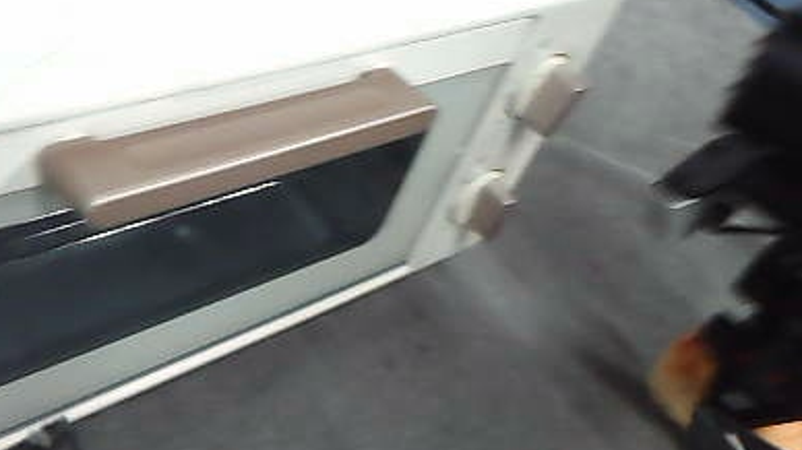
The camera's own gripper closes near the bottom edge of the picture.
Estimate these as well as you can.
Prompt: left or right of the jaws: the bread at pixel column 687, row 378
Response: That's right.

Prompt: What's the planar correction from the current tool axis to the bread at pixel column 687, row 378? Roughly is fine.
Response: It's 16 cm right and 18 cm down in the gripper's frame.

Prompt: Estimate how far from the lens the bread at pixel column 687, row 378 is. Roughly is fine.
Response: 50 cm from the camera.

